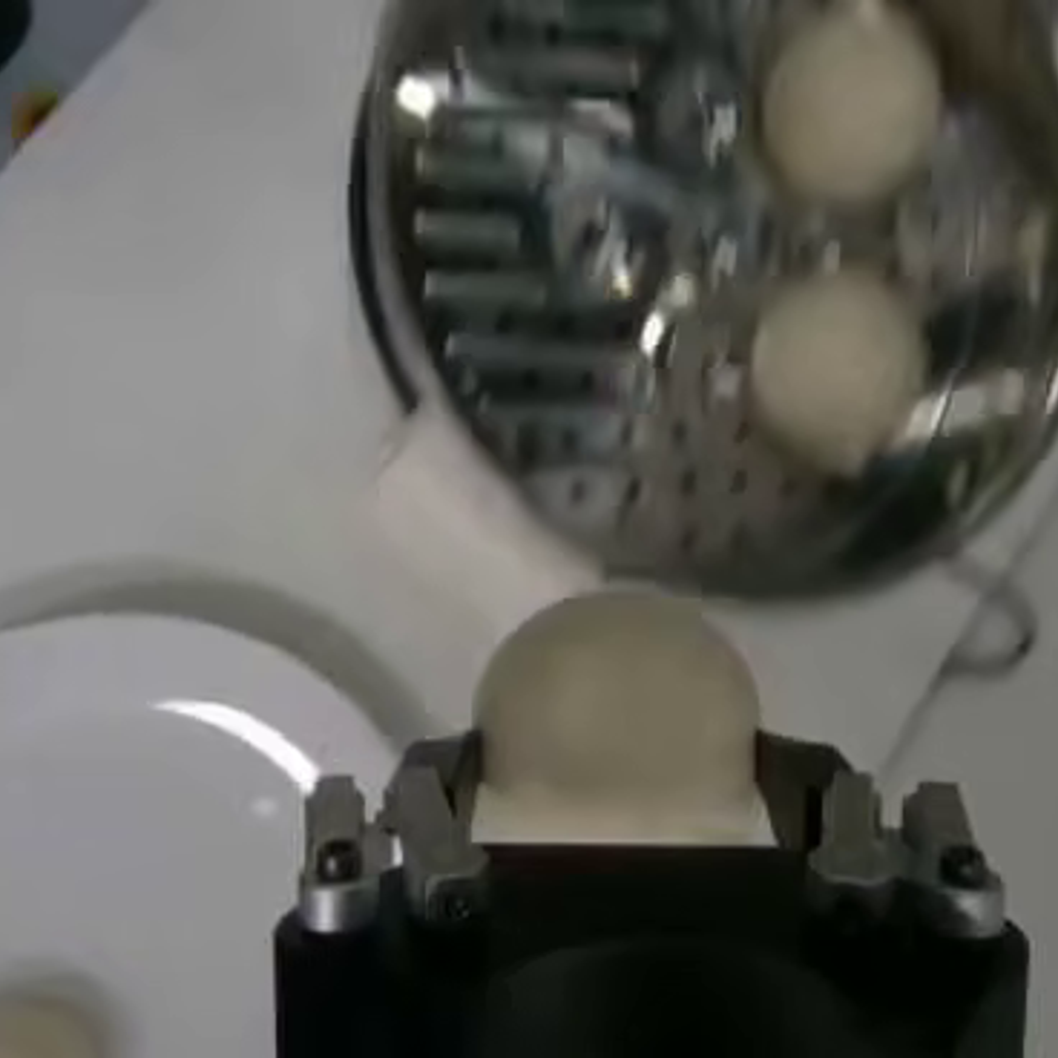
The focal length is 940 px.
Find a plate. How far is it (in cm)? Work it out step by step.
Position in the image: (41, 835)
Endpoints: (67, 619), (67, 1001)
Span in the image = 1001 - 619 = 382 px
Real span ≈ 19.7 cm
Depth = focal length * real span / span in the image = 940 * 19.7 / 382 = 48.5 cm
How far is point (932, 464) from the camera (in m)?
0.393
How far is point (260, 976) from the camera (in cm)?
50.1
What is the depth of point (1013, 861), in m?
0.541
